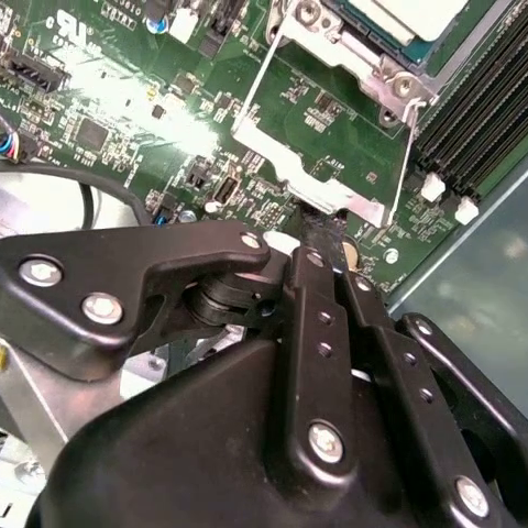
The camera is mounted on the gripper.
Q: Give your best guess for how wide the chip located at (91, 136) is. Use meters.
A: 0.010 m.
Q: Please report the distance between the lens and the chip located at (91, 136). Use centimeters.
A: 18.2 cm.
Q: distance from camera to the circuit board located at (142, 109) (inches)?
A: 7.0 in.
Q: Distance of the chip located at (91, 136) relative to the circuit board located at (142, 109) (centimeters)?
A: 2.5 cm.
